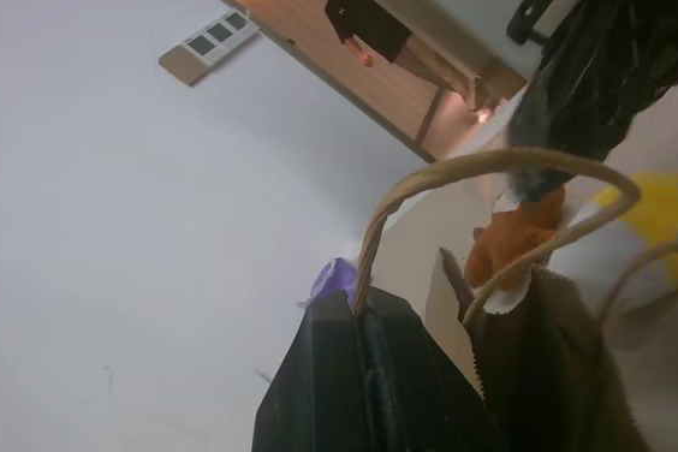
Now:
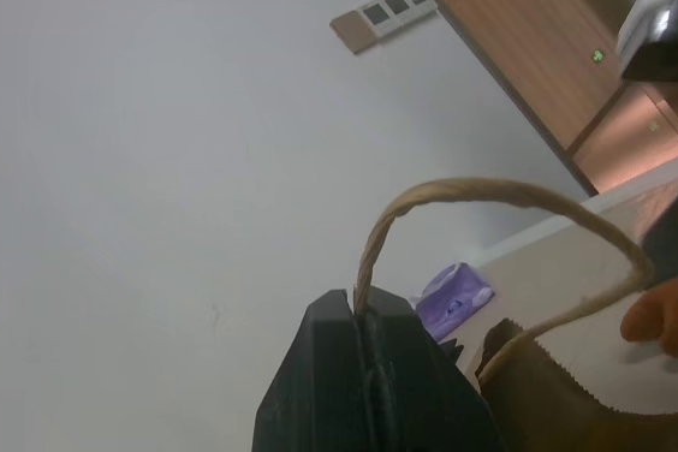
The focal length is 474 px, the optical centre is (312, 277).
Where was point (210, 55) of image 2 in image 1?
[39, 113]
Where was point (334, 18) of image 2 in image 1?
[162, 55]
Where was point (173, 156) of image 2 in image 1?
[22, 223]
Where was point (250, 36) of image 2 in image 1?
[78, 87]
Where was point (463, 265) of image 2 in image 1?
[338, 260]
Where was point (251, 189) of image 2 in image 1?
[115, 238]
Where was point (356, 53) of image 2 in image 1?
[191, 85]
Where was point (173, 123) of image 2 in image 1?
[13, 189]
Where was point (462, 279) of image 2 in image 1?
[341, 273]
